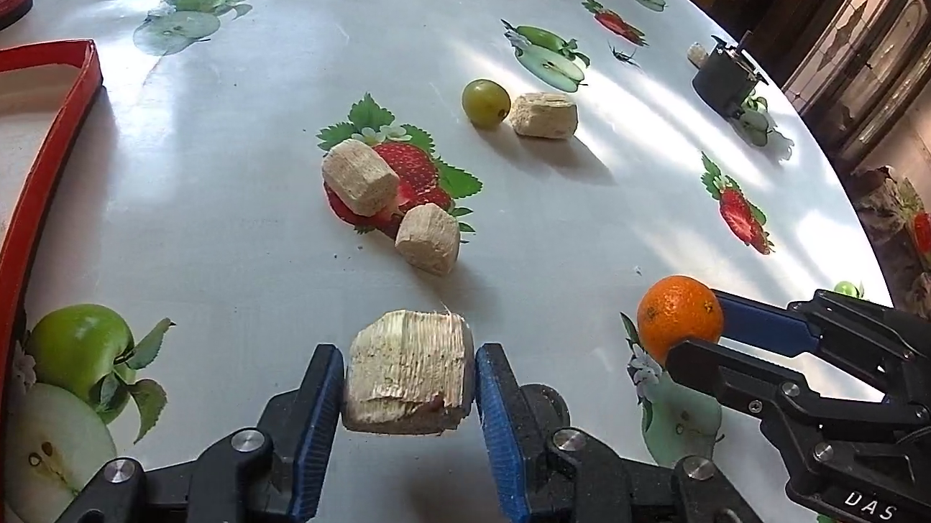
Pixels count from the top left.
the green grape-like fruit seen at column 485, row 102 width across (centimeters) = 2.8
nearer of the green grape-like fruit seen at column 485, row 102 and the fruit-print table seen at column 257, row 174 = fruit-print table
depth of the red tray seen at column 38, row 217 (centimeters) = 13.9
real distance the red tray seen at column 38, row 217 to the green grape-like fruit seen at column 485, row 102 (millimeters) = 226
